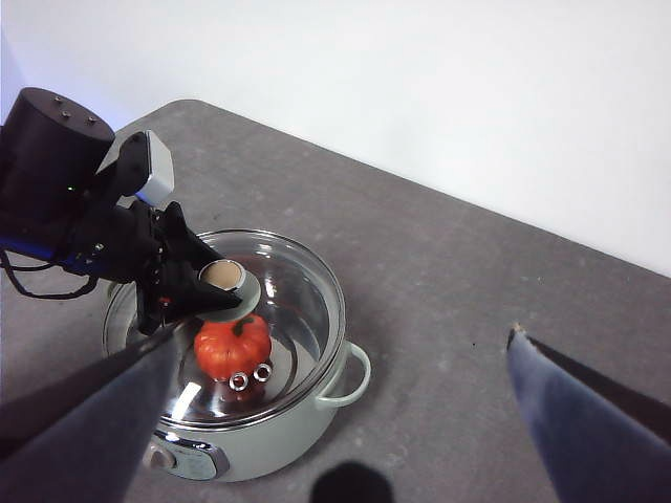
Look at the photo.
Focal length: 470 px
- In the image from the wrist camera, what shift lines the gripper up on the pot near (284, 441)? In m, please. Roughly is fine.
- 0.06 m to the left and 0.26 m down should do it.
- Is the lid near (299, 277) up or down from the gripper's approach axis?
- For pointing at the lid near (299, 277), the required vertical shift in the gripper's frame is down.
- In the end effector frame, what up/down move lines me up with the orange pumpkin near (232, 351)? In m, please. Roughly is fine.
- 0.20 m down in the wrist view.
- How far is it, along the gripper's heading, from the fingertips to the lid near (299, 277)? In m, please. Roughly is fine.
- 0.38 m forward.
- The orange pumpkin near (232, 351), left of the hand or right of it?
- That's left.
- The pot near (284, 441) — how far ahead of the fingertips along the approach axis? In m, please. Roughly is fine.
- Around 0.24 m forward.
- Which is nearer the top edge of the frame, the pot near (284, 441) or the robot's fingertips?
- The robot's fingertips are closer to the top edge than the pot near (284, 441).
